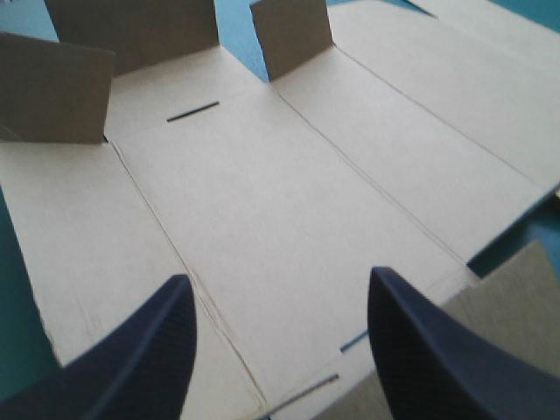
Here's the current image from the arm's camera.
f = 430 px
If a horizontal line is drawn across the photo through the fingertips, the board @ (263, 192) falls above it.
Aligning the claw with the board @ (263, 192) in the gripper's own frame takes 1 cm left and 7 cm down.
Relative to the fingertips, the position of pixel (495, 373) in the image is lower.
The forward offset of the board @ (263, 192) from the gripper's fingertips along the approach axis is 25 cm.
